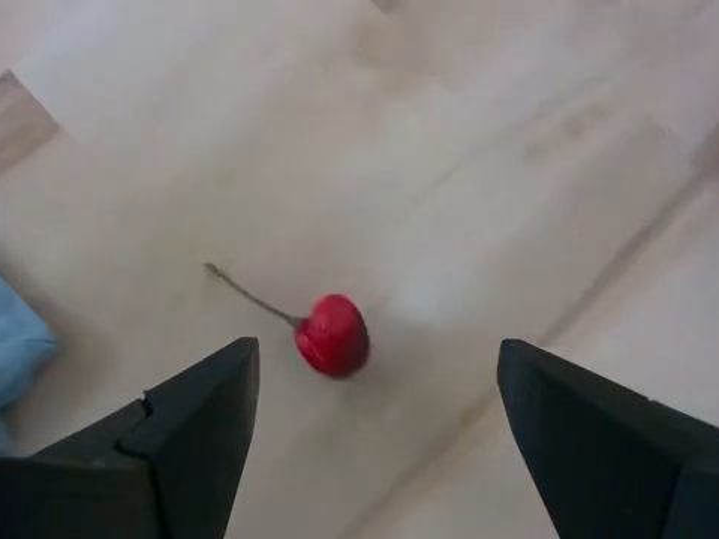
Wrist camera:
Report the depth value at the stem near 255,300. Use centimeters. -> 14.0 cm
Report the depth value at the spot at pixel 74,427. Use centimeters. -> 13.1 cm
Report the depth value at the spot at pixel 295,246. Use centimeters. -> 14.2 cm
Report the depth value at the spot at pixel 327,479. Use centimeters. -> 14.1 cm
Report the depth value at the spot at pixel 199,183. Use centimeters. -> 13.9 cm
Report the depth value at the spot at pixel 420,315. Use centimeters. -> 14.7 cm
